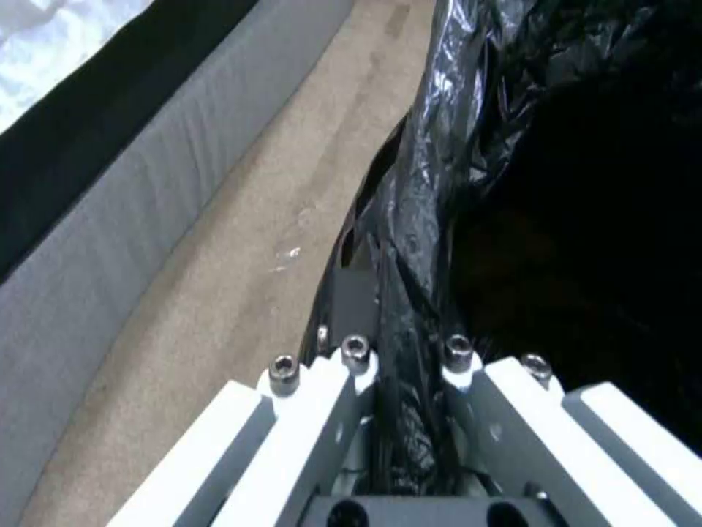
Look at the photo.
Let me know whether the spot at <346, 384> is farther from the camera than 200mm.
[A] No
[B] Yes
A
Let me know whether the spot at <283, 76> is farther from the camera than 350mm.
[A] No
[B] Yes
B
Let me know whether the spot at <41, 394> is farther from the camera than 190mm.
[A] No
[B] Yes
B
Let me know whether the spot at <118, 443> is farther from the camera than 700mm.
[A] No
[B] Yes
A
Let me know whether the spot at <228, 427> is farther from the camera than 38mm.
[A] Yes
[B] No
A
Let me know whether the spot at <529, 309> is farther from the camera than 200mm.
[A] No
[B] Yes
B
